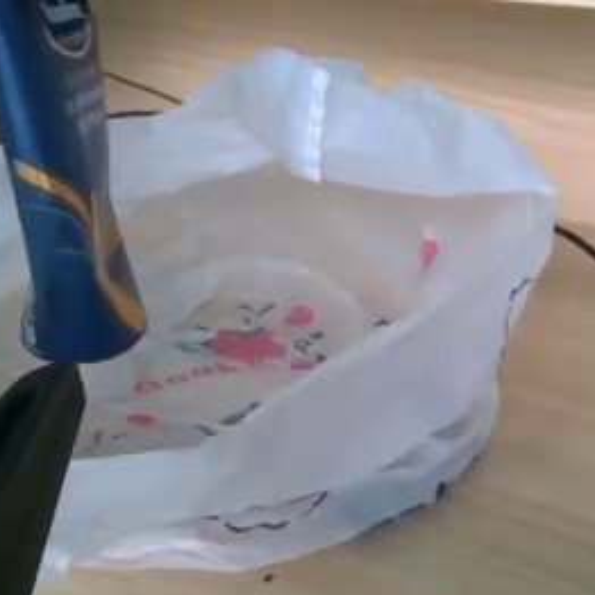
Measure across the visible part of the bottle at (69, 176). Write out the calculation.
Real span ≈ 3.0 cm
Edges: (11, 185), (108, 171)
Span in the image = sqrt((108 - 11)^2 + (185 - 171)^2) = 98 px
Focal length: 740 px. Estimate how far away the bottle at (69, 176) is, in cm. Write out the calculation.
Distance = focal length * real span / span in the image = 740 * 3.0 / 98 = 22.7 cm
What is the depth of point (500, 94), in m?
0.53
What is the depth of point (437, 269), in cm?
32.4
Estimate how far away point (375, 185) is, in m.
0.33
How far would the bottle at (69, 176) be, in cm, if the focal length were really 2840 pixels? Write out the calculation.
Distance = focal length * real span / span in the image = 2840 * 3.0 / 98 = 86.9 cm
